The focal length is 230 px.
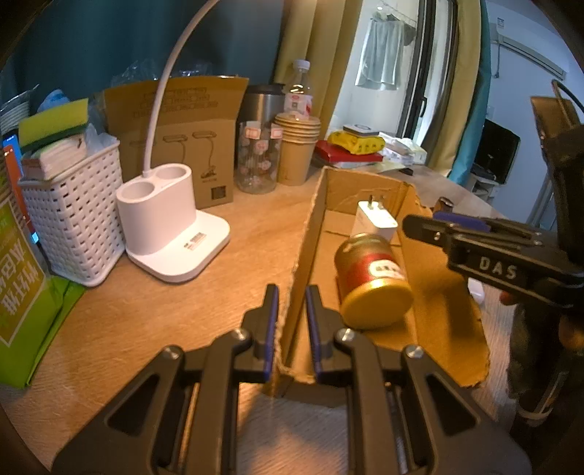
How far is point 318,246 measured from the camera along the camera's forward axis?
0.795 ft

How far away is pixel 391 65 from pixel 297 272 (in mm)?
1997

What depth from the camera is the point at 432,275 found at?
172mm

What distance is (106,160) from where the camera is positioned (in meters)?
0.14

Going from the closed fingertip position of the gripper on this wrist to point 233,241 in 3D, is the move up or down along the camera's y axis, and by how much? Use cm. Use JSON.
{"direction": "up", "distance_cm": 2.8}

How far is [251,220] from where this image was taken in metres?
0.28

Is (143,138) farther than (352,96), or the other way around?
(352,96)

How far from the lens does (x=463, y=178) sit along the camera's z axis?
2.911 ft

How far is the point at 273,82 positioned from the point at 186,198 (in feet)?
0.98

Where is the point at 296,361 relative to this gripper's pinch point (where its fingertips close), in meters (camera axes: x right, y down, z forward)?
(0.005, 0.055, 0.012)

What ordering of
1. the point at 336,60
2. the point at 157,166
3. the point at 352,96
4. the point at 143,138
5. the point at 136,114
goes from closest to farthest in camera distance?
the point at 136,114 → the point at 143,138 → the point at 157,166 → the point at 336,60 → the point at 352,96

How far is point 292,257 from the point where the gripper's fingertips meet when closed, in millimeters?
104

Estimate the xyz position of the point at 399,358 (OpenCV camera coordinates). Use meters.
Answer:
(0.041, 0.046, 0.068)

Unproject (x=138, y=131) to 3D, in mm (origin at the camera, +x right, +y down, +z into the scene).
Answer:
(-161, -110, 178)

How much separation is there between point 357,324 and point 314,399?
71 millimetres

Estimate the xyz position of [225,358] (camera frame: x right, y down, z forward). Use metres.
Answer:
(-0.022, 0.041, 0.065)

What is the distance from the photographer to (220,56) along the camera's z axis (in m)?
0.25

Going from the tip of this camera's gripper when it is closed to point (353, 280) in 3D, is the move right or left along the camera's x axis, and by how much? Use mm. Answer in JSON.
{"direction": "right", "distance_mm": 45}

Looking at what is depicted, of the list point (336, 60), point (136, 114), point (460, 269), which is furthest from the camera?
point (336, 60)

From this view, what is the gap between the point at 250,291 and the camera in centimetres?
19.2

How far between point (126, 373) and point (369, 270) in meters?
0.20

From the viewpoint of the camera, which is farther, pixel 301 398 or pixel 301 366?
pixel 301 366

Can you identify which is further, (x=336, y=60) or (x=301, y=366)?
(x=336, y=60)

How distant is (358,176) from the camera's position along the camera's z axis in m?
0.28

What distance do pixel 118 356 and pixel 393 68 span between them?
210.3cm

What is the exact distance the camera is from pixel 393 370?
0.06 meters

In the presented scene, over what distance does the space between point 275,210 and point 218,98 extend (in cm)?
16.4
